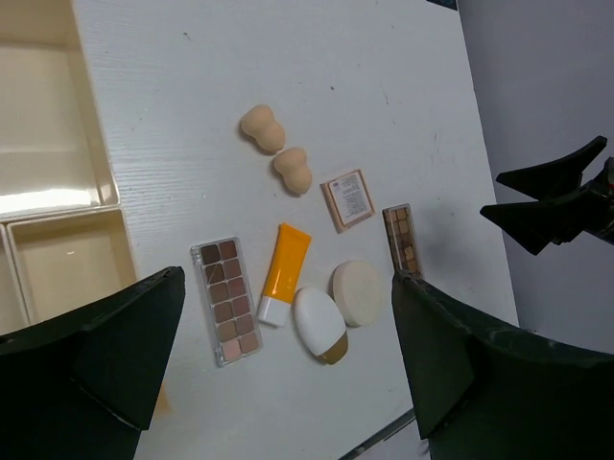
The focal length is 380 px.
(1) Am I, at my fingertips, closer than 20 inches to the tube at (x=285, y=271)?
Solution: yes
